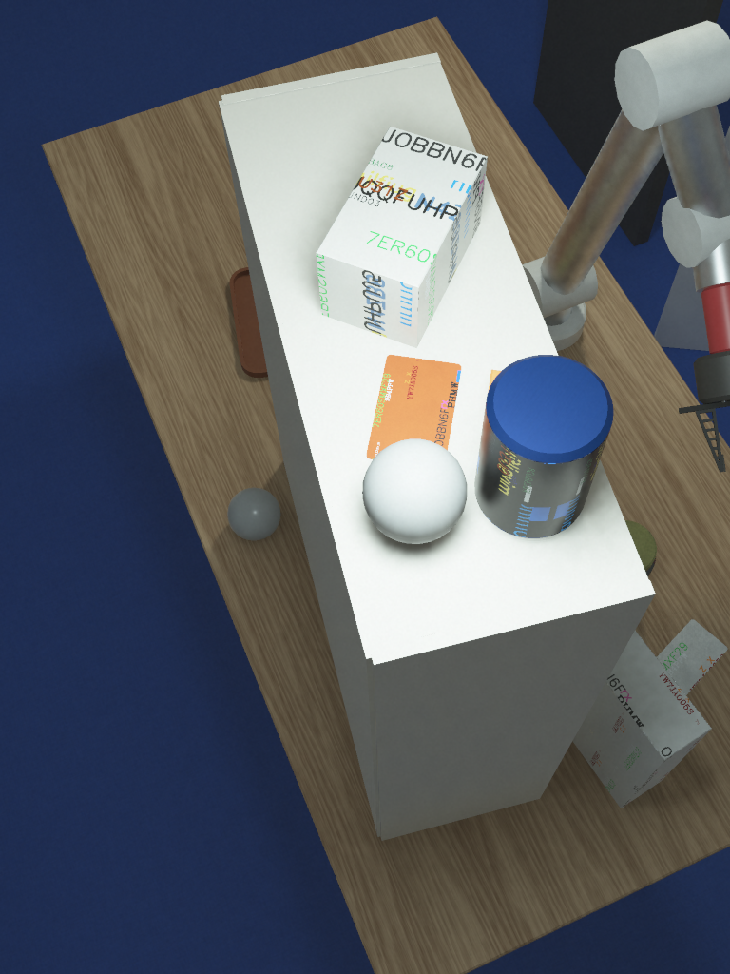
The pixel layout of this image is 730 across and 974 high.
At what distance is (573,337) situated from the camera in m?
1.512

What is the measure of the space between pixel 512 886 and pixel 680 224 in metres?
0.733

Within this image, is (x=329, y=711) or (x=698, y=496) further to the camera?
(x=698, y=496)

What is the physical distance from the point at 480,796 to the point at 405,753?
27.9 centimetres

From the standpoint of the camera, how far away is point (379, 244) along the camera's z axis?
0.747 m

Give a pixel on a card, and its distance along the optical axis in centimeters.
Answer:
[414,402], 77.2 centimeters

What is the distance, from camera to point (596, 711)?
115.2 cm

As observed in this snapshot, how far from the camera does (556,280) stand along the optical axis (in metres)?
1.406

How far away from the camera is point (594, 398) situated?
25.30 inches

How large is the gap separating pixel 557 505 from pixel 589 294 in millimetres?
840

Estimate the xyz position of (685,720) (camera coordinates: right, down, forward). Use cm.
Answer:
(30.8, 22.4, 106.2)

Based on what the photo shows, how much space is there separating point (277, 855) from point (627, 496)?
3.617 ft

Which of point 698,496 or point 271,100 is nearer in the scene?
point 271,100

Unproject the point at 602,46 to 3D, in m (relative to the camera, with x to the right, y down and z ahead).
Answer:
(0.547, -1.016, 2.554)

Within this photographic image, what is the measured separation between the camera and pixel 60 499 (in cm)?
248.0

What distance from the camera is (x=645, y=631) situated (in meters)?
1.341

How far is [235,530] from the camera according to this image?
137.2 cm

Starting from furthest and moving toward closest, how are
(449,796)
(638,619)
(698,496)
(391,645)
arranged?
(698,496), (449,796), (638,619), (391,645)

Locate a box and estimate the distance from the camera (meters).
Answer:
(638,725), 1.061 meters
